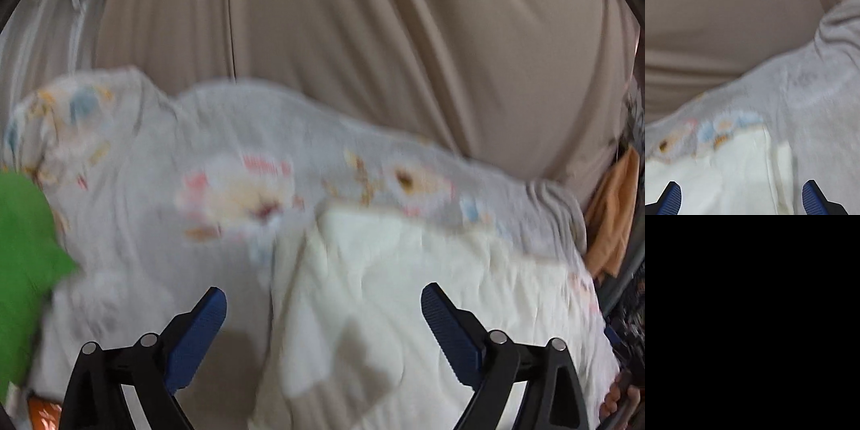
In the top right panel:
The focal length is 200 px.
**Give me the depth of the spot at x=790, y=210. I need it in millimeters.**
211

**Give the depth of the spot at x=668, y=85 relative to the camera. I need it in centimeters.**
63.4

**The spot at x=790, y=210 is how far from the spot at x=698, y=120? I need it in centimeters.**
39.0

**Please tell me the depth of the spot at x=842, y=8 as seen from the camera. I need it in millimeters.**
443

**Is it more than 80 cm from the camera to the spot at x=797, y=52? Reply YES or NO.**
NO

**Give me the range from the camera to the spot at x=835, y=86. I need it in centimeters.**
39.4

